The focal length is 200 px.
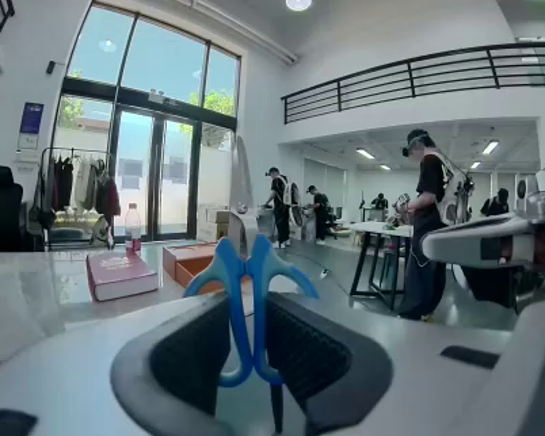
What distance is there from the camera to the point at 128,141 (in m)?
2.751

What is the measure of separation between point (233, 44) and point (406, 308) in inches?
214.84

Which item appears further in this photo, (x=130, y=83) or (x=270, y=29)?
(x=270, y=29)

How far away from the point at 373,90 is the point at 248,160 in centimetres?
298.4

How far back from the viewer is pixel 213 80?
3.694m

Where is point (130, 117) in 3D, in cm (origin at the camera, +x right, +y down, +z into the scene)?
(-237.9, -169.2, 270.1)

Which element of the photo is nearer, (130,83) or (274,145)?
(130,83)

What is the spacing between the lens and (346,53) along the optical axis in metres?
3.627

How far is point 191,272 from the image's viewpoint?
2.108 ft

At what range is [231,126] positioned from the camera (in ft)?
13.694

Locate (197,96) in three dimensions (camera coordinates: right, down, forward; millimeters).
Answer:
(-1483, -2452, 3505)

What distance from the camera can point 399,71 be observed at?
119.53 inches

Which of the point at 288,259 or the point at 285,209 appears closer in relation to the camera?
the point at 288,259

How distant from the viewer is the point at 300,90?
178.02 inches

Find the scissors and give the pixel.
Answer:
[248,287]

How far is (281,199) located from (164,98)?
9.521 feet

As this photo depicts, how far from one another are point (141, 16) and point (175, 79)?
150.5cm

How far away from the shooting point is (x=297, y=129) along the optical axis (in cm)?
451.9
